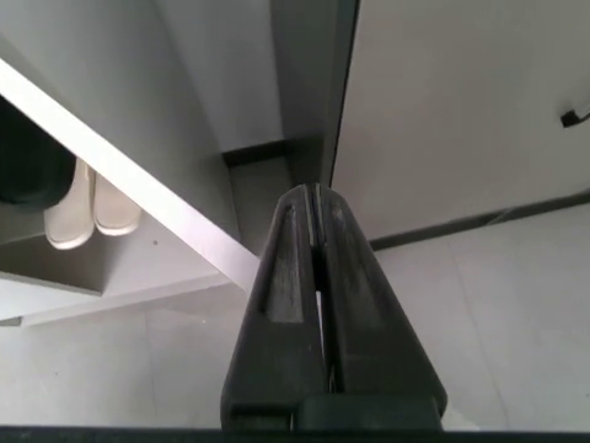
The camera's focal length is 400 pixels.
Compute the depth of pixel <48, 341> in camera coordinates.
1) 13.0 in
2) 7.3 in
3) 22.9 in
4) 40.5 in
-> 4) 40.5 in
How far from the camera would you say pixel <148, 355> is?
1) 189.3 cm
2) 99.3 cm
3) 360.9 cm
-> 2) 99.3 cm
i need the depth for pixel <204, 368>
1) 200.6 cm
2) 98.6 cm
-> 2) 98.6 cm
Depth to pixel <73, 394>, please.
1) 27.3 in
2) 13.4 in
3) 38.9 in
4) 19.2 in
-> 3) 38.9 in
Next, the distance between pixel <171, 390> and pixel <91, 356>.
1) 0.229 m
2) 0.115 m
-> 1) 0.229 m
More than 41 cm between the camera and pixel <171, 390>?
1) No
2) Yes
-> 2) Yes
